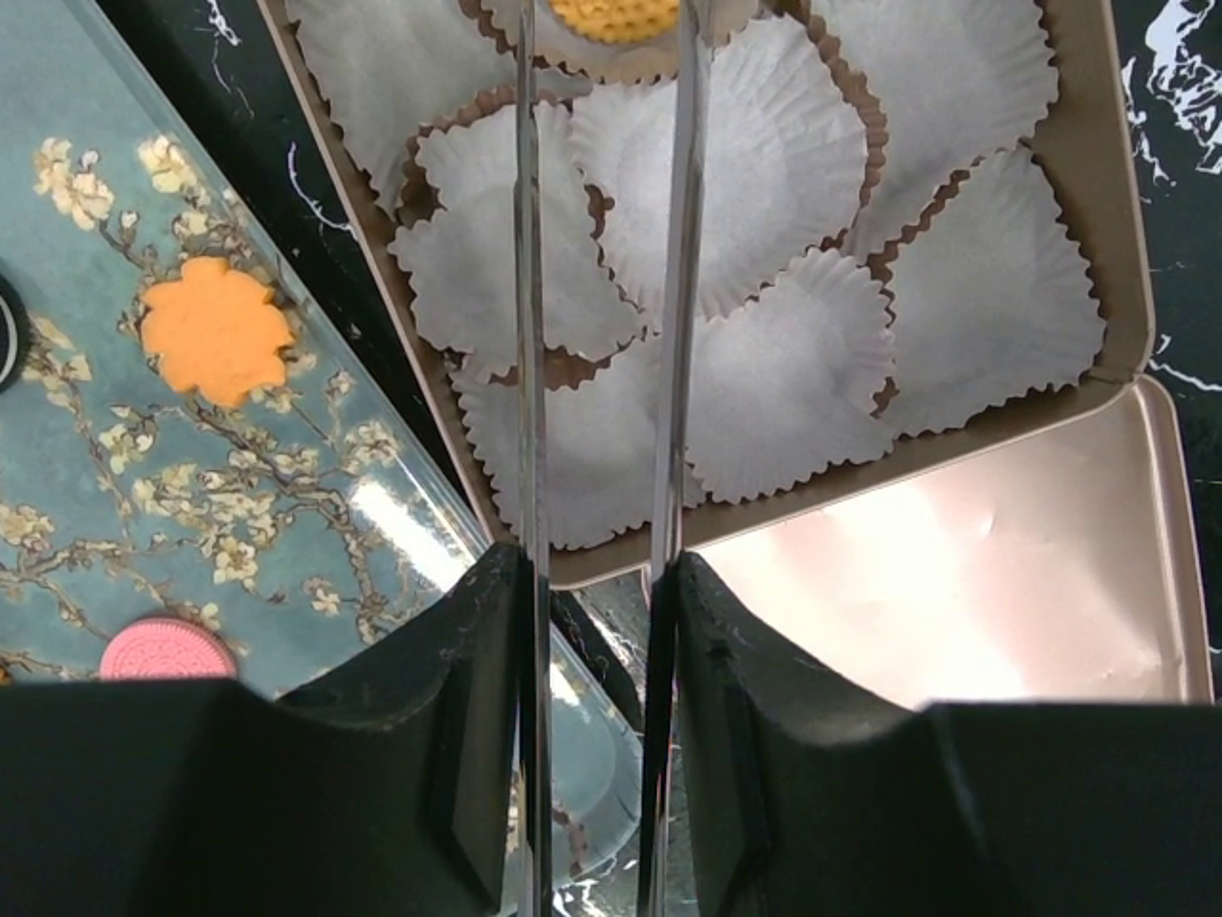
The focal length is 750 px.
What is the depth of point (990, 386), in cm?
21.9
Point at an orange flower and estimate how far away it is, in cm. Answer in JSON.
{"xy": [214, 325], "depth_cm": 22.0}
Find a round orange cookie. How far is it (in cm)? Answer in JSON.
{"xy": [625, 29], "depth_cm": 20.6}
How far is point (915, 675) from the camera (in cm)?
28.1
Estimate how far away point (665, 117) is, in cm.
20.8
